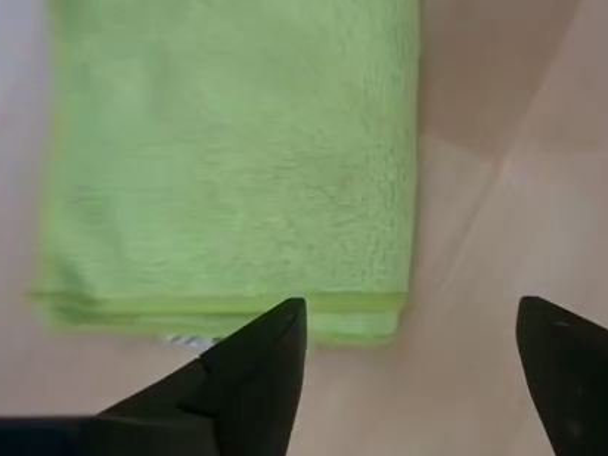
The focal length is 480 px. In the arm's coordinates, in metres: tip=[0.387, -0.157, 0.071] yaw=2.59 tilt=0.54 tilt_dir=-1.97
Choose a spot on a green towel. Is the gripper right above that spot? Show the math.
Green towel: at (229, 198)
Spot straight below the gripper: (411, 326)
Error right in the image: about -0.069 m
Error up in the image: about 0.049 m
Image right, in the arm's axes = (cos(yaw), sin(yaw)) = (cos(2.59), sin(2.59)) = (-0.852, 0.524)
Image up, in the arm's axes = (-sin(yaw), cos(yaw)) = (-0.524, -0.852)
Move = error right * image right + error up * image up = -0.069 * (-0.852, 0.524) + 0.049 * (-0.524, -0.852) = (0.033, -0.078) m
New position = tip + move = (0.387, -0.157) + (0.033, -0.078) = (0.420, -0.235) m
Length of the move = sqrt(0.033^2 + (-0.078)^2) = 0.085 m
Lined up (within 0.02 m)? 0.085 >= 0.02, so no
